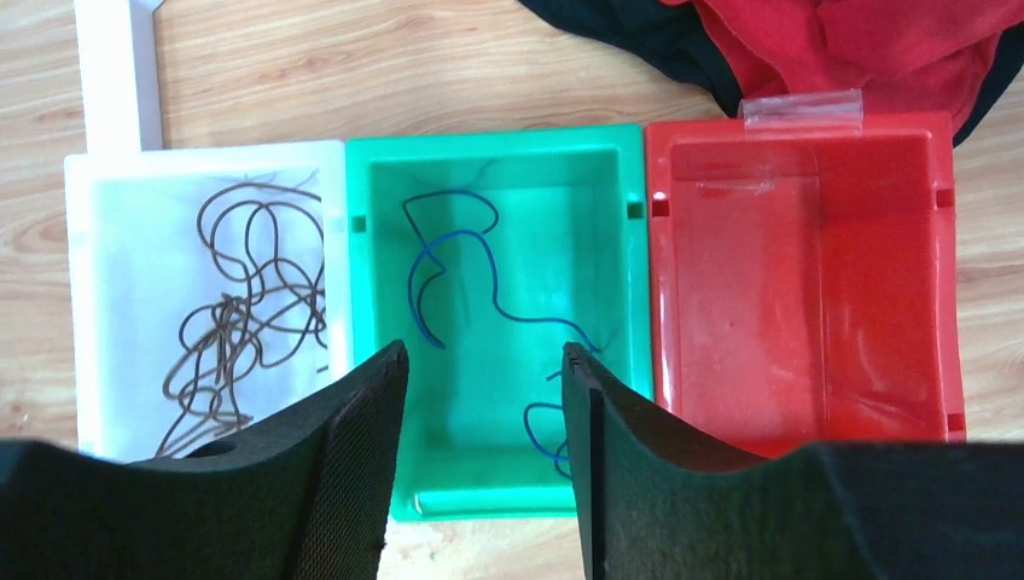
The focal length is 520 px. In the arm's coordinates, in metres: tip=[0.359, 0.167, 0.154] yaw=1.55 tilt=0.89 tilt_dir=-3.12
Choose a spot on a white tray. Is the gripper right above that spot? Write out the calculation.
White tray: at (144, 274)
Spot straight below the gripper: (509, 329)
Gap right in the picture: about -0.169 m
Gap up in the picture: about 0.026 m
Picture right, in the arm's axes = (cos(yaw), sin(yaw)) = (cos(1.55), sin(1.55)) = (0.021, 1.000)
Picture up, in the arm's axes = (-sin(yaw), cos(yaw)) = (-1.000, 0.021)
Move = gap right * picture right + gap up * picture up = -0.169 * (0.021, 1.000) + 0.026 * (-1.000, 0.021) = (-0.030, -0.168) m
Goal = tip + move = (0.359, 0.167) + (-0.030, -0.168) = (0.329, -0.001) m
Length of the move = sqrt((-0.030)^2 + (-0.168)^2) = 0.171 m
Lined up (within 0.02 m)? 0.171 >= 0.02, so no
